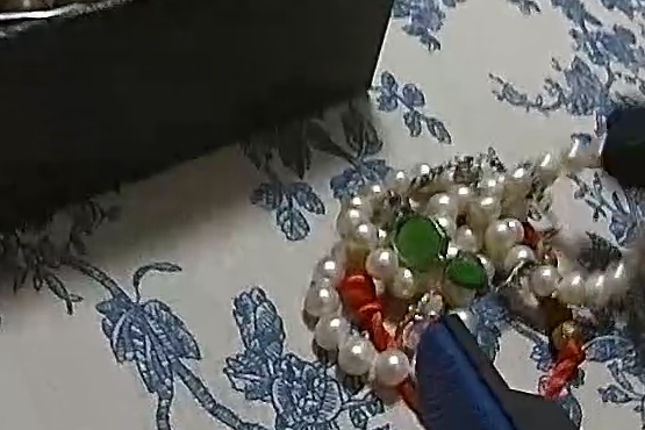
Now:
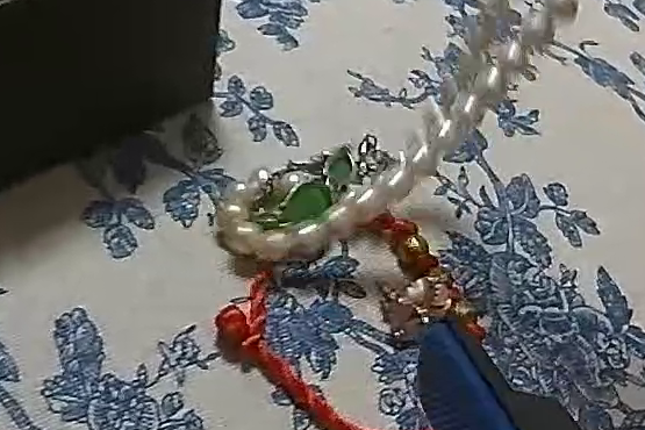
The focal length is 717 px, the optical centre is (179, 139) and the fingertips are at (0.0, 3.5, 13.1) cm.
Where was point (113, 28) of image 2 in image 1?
[286, 15]
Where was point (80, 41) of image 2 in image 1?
[252, 25]
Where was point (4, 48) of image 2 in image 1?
[176, 26]
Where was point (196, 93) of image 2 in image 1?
[356, 86]
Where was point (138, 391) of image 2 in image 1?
[320, 371]
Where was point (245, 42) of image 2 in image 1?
[393, 41]
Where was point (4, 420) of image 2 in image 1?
[186, 397]
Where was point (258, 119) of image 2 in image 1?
[412, 114]
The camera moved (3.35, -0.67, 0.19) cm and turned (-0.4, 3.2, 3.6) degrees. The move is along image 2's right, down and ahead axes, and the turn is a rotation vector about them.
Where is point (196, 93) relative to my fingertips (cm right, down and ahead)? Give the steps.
Same point in image 1: (356, 86)
Lens distortion: small
Without the rotation = (356, 86) rotated by (0.4, -3.2, -3.6) degrees = (310, 72)
Parallax in x = 310 - 196 = 114 px
Pixels from centre = 310 - 179 = 131 px
Depth = (focal length × move right - pixels from centre × move ahead) / parallax = (717 × 3.35 - 131 × 0.19) / 114 = (2401.95 - 24.89) / 114 = 2377.06 / 114 = 20.9 cm
Right of the camera = (x - centre x) × depth / focal length = (196 - 179) × 20.9 / 717 = 0.5 cm
Down from the camera = (y - centre y) × depth / focal length = (93 - 139) × 20.9 / 717 = -1.3 cm
From the fingertips = (right, down, depth) - fingertips = (0.5, -1.3, 20.9) - (0.0, 3.5, 13.1) = (0.5, -4.8, 7.8) cm
Between the fingers? no
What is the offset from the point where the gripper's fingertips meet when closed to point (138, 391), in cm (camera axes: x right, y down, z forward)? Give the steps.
Same point in image 1: (320, 371)
Lens distortion: large, but it has little effect on this depth
Without the rotation = (320, 371) rotated by (0.4, -3.2, -3.6) degrees = (292, 355)
Parallax in x = 292 - 138 = 154 px
Pixels from centre = 292 - 179 = 113 px
Depth = (focal length × move right - pixels from centre × move ahead) / parallax = (717 × 3.35 - 113 × 0.19) / 154 = (2401.95 - 21.47) / 154 = 2380.48 / 154 = 15.5 cm
Right of the camera ≈ -0.9 cm
Down from the camera ≈ 5.7 cm
From the fingertips = (right, down, depth) - fingertips = (-0.9, 5.7, 15.5) - (0.0, 3.5, 13.1) = (-0.9, 2.2, 2.4) cm
Between the fingers? no
